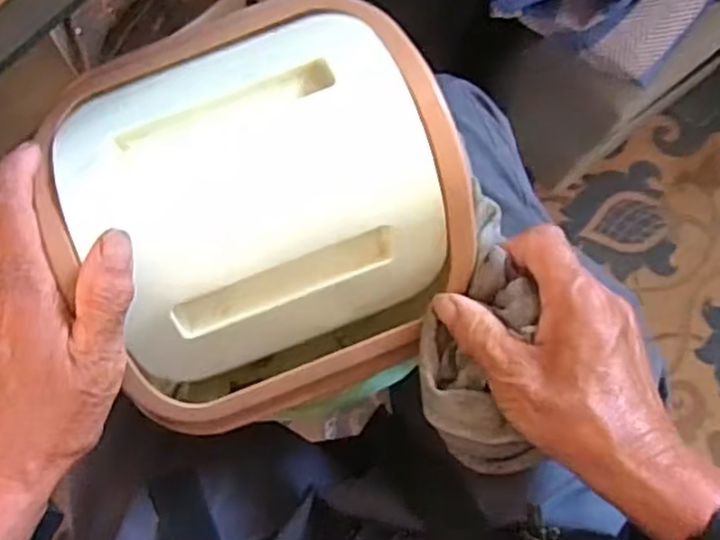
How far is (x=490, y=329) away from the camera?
36.8 centimetres

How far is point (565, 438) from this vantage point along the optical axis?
329mm

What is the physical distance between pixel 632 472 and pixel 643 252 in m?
0.783

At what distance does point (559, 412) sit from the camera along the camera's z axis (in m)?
0.330

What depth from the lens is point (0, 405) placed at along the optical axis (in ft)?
1.005

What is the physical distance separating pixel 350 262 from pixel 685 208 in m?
0.812

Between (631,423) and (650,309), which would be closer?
(631,423)

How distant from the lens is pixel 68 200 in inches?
13.19

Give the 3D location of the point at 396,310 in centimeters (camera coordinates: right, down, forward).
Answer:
(1.9, 2.4, 42.1)

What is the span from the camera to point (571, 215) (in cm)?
103.9

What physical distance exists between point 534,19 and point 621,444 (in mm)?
498

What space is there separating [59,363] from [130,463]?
0.155 m

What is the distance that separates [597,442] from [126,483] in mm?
282

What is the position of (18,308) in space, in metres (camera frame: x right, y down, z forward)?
(-0.156, 0.018, 0.311)

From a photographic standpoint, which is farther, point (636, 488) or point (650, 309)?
point (650, 309)

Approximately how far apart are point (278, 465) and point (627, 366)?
27.6 cm

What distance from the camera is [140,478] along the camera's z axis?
436mm

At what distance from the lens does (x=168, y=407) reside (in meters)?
0.373

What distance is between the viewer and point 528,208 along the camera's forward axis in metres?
0.507

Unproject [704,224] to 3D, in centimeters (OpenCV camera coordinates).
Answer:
(46.9, -6.1, 104.3)
